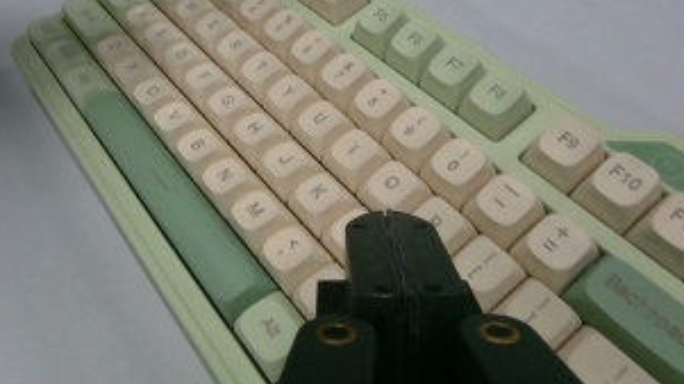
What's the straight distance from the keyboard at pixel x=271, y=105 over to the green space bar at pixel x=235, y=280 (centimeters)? Approximately 7.0 centimeters.
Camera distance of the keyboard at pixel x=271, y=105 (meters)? Somewhere near 0.183 meters.
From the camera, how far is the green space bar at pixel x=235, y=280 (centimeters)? Roughly 14.9 centimeters.
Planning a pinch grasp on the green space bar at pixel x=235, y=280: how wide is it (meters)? 0.017 meters, roughly.
